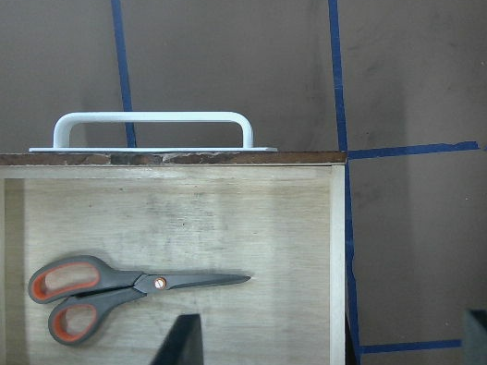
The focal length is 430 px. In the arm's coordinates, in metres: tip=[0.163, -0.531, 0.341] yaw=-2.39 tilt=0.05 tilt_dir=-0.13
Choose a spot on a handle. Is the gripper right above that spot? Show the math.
Handle: pixel (68, 276)
Spot straight below the gripper: (319, 213)
Gap right in the picture ≈ -0.228 m
Gap up in the picture ≈ -0.052 m
Picture right, in the arm's axes = (cos(yaw), sin(yaw)) = (cos(-2.39), sin(-2.39)) = (-0.731, -0.683)
Picture up, in the arm's axes = (-sin(yaw), cos(yaw)) = (0.683, -0.731)
Move = gap right · picture right + gap up · picture up = -0.228 · (-0.731, -0.683) + (-0.052) · (0.683, -0.731) = (0.131, 0.194) m
New position = tip + move = (0.163, -0.531) + (0.131, 0.194) = (0.294, -0.337) m
Length of the move = √(0.131² + 0.194²) = 0.234 m
Lined up (within 0.02 m)? 0.234 ≥ 0.02, so no
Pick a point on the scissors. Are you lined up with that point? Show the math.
Scissors: pixel (95, 287)
Spot straight below the gripper: (319, 213)
Gap right in the picture ≈ -0.202 m
Gap up in the picture ≈ -0.061 m
Picture right, in the arm's axes = (cos(yaw), sin(yaw)) = (cos(-2.39), sin(-2.39)) = (-0.731, -0.683)
Picture up, in the arm's axes = (-sin(yaw), cos(yaw)) = (0.683, -0.731)
Move = gap right · picture right + gap up · picture up = -0.202 · (-0.731, -0.683) + (-0.061) · (0.683, -0.731) = (0.106, 0.183) m
New position = tip + move = (0.163, -0.531) + (0.106, 0.183) = (0.269, -0.348) m
Length of the move = √(0.106² + 0.183²) = 0.211 m
Lined up (within 0.02 m)? 0.211 ≥ 0.02, so no
